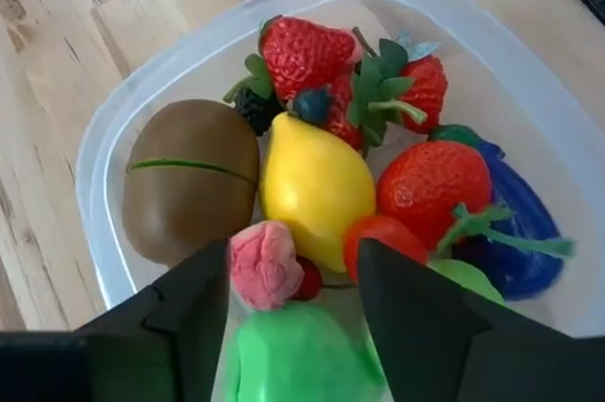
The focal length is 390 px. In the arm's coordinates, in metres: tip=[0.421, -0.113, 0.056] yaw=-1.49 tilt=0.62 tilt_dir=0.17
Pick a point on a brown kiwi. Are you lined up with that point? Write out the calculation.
Brown kiwi: at (189, 181)
Where the gripper would land if it went straight down: (301, 263)
Gap right in the picture ≈ -0.036 m
Gap up in the picture ≈ 0.027 m
Picture right, in the arm's axes = (cos(yaw), sin(yaw)) = (cos(-1.49), sin(-1.49)) = (0.081, -0.997)
Picture up, in the arm's axes = (-sin(yaw), cos(yaw)) = (0.997, 0.081)
Move = gap right * picture right + gap up * picture up = -0.036 * (0.081, -0.997) + 0.027 * (0.997, 0.081) = (0.024, 0.038) m
Goal = tip + move = (0.421, -0.113) + (0.024, 0.038) = (0.445, -0.075) m
Length of the move = sqrt(0.024^2 + 0.038^2) = 0.045 m
Lined up (within 0.02 m)? 0.045 >= 0.02, so no
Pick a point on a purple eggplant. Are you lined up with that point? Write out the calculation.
Purple eggplant: at (514, 211)
Where the gripper would land if it went straight down: (301, 263)
Gap right in the picture ≈ 0.075 m
Gap up in the picture ≈ 0.018 m
Picture right, in the arm's axes = (cos(yaw), sin(yaw)) = (cos(-1.49), sin(-1.49)) = (0.081, -0.997)
Picture up, in the arm's axes = (-sin(yaw), cos(yaw)) = (0.997, 0.081)
Move = gap right * picture right + gap up * picture up = 0.075 * (0.081, -0.997) + 0.018 * (0.997, 0.081) = (0.024, -0.073) m
Goal = tip + move = (0.421, -0.113) + (0.024, -0.073) = (0.445, -0.186) m
Length of the move = sqrt(0.024^2 + (-0.073)^2) = 0.077 m
Lined up (within 0.02 m)? 0.077 >= 0.02, so no
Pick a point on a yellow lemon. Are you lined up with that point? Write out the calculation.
Yellow lemon: at (318, 187)
Where the gripper would land if it went straight down: (301, 263)
Gap right in the picture ≈ 0.007 m
Gap up in the picture ≈ 0.026 m
Picture right, in the arm's axes = (cos(yaw), sin(yaw)) = (cos(-1.49), sin(-1.49)) = (0.081, -0.997)
Picture up, in the arm's axes = (-sin(yaw), cos(yaw)) = (0.997, 0.081)
Move = gap right * picture right + gap up * picture up = 0.007 * (0.081, -0.997) + 0.026 * (0.997, 0.081) = (0.026, -0.005) m
Goal = tip + move = (0.421, -0.113) + (0.026, -0.005) = (0.447, -0.118) m
Length of the move = sqrt(0.026^2 + (-0.005)^2) = 0.026 m
Lined up (within 0.02 m)? 0.026 >= 0.02, so no
